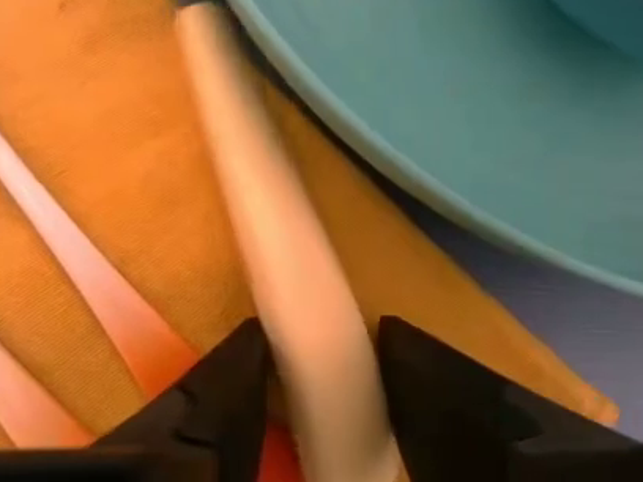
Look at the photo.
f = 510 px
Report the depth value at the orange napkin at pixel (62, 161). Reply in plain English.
The camera sees the orange napkin at pixel (62, 161) at a depth of 10.6 cm.
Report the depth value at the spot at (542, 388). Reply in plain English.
The camera sees the spot at (542, 388) at a depth of 12.0 cm.
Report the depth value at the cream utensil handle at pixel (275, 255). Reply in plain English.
The camera sees the cream utensil handle at pixel (275, 255) at a depth of 9.9 cm.
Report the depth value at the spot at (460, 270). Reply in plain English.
The camera sees the spot at (460, 270) at a depth of 12.2 cm.
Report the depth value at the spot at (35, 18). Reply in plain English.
The camera sees the spot at (35, 18) at a depth of 11.0 cm.
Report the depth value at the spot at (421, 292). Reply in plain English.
The camera sees the spot at (421, 292) at a depth of 11.6 cm.
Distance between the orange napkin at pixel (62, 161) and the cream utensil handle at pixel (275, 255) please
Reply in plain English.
As the crow flies, the orange napkin at pixel (62, 161) to the cream utensil handle at pixel (275, 255) is 5.2 cm.
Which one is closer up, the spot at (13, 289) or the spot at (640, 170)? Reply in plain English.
Between the spot at (640, 170) and the spot at (13, 289), the nearer to the camera turns out to be the spot at (13, 289).
